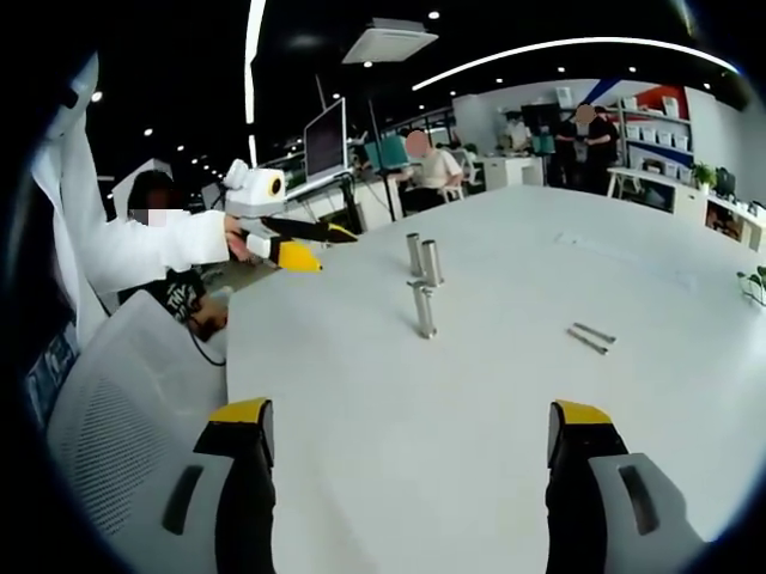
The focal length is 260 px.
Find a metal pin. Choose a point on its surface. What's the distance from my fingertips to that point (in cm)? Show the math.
Where the fingertips would meet: pixel (404, 409), depth: about 12.5 cm
Metal pin: pixel (432, 268), depth: about 34.0 cm
Ahead = object depth - fingertip depth = 34.0 - 12.5 = 21.5 cm
Right of the fingertips: about 4.4 cm
Down from the fingertips: about -9.5 cm
Total distance = sqrt(ahead^2 + right^2 + down^2) = sqrt(21.5^2 + 4.4^2 + (-9.5)^2) = 23.9 cm
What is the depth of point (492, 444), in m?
0.149
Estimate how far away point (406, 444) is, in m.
0.165
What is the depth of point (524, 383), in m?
0.186
